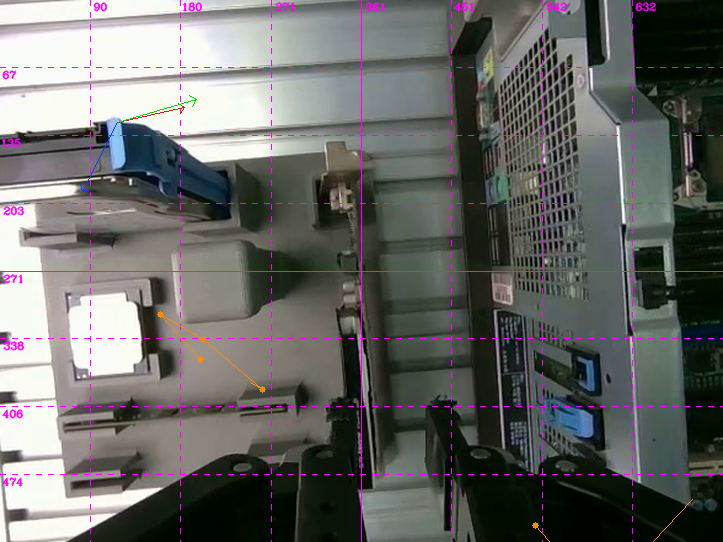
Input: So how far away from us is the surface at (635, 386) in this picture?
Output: 15.3 cm.
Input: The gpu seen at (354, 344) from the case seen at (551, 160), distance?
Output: 12.4 cm.
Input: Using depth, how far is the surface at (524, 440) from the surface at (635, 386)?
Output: 17.0 cm.
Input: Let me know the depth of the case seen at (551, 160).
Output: 20.2 cm.
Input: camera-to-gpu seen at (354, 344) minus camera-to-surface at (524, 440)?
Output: -6.5 cm.
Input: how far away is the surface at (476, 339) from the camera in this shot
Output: 30.7 cm.
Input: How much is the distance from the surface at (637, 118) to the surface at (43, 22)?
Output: 36.1 cm.
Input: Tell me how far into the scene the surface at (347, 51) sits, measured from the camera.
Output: 31.7 cm.
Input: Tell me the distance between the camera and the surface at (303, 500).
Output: 8.5 cm.
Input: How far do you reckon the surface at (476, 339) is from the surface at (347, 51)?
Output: 20.5 cm.
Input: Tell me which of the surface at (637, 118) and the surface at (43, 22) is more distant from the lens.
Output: The surface at (43, 22).
